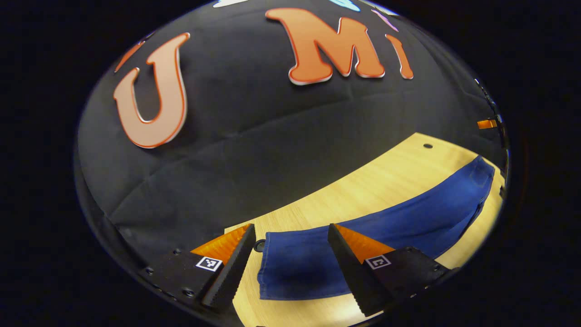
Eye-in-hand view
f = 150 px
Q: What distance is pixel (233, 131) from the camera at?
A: 0.225 meters
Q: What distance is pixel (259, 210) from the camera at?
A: 0.364 meters
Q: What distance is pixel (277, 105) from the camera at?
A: 0.226 meters
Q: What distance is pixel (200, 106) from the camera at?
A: 0.181 meters
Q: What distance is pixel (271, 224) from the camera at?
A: 0.333 meters
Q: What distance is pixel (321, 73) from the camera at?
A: 0.217 meters
